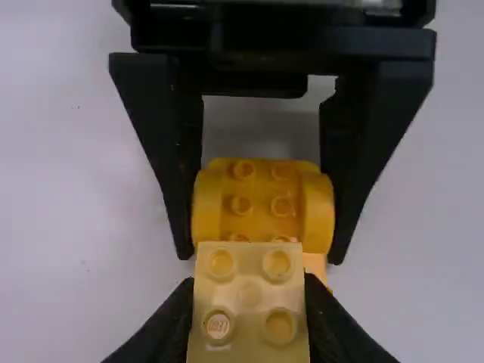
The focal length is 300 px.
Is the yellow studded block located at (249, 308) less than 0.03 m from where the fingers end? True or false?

True

